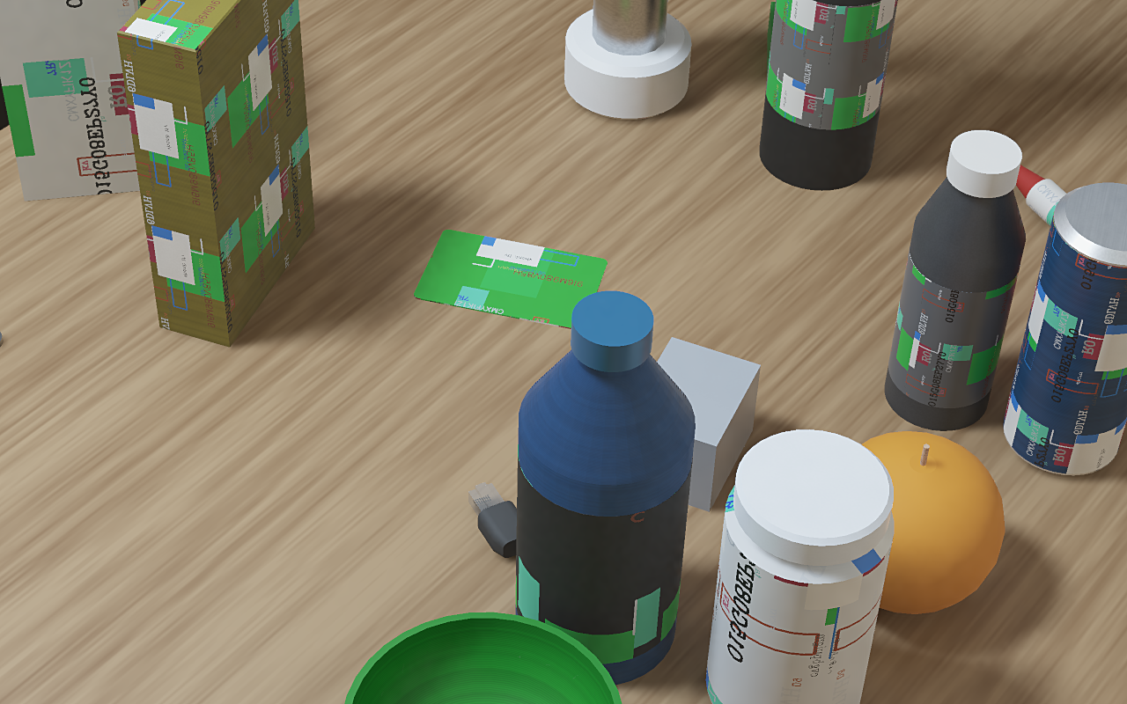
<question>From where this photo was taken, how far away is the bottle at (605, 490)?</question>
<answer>Approximately 783 millimetres</answer>
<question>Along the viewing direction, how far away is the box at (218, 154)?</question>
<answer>Approximately 934 millimetres</answer>
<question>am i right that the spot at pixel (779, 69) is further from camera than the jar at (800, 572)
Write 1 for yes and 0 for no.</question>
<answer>1</answer>
